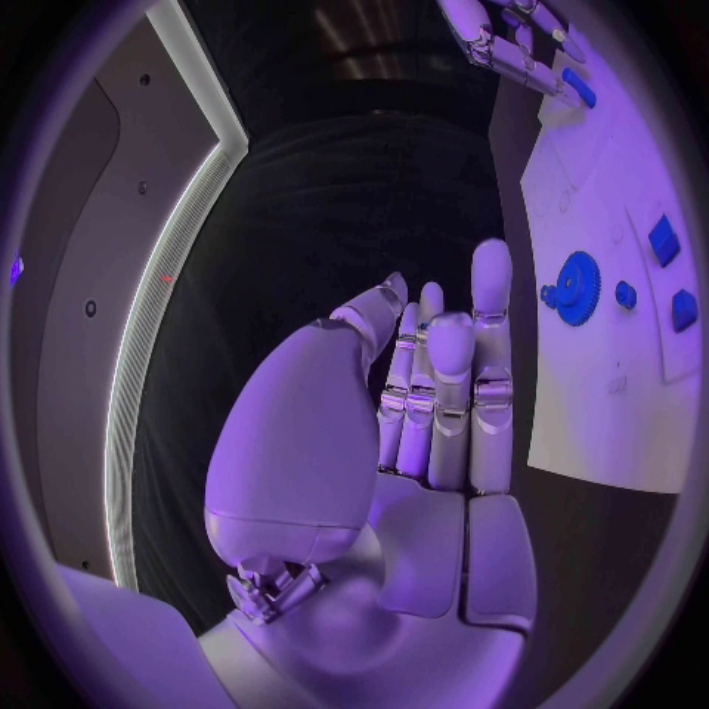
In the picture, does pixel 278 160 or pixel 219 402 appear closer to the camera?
pixel 219 402

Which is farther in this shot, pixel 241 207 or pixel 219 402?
pixel 241 207

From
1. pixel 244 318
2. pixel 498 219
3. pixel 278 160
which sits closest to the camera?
pixel 498 219

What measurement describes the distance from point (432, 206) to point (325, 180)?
49.1cm

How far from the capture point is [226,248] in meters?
0.853

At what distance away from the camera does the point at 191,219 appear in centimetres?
93.3

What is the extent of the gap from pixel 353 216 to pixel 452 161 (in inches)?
19.43

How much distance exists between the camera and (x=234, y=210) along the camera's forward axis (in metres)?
0.923

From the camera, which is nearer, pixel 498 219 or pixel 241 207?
pixel 498 219

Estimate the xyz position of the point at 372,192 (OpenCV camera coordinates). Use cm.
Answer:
(6.5, -52.3, 70.1)

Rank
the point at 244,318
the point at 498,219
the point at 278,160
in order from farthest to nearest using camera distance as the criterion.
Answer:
the point at 278,160 > the point at 244,318 > the point at 498,219

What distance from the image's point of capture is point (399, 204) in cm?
66.2

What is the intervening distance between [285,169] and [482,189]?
98.9 cm

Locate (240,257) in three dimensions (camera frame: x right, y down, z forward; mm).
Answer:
(-558, -368, 808)

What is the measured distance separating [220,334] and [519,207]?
1.031 metres

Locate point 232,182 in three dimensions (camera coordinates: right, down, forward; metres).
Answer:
(-0.869, -0.961, 1.028)

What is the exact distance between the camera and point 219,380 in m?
0.699

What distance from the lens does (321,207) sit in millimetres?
746

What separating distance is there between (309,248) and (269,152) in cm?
88.7

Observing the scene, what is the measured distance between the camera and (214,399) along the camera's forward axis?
68.8 centimetres

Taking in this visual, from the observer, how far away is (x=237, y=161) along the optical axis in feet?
3.511

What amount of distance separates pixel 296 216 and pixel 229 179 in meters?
0.895

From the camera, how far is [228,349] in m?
0.716
